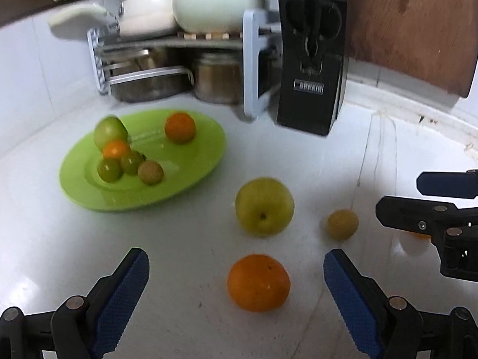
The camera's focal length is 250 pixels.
[request] Holding which one near the lens would let the robot see less of the scene, the orange at x=258, y=281 or the black knife block at x=313, y=24?
[reply] the black knife block
[request] Which would take less wrapping paper to cover completely, the black knife block at x=313, y=24 or the orange at x=258, y=281?
[reply] the orange
[request] Reading the photo right to left like a line of Arabic text, do you come to the black knife block at x=313, y=24 before or after the photo's centre?
[reply] before
[request] Suppose the wrist-camera picture is spun 180 degrees. Of the green apple at x=263, y=203 or the black knife block at x=313, y=24, which ends up closer to the image's top?
[reply] the green apple
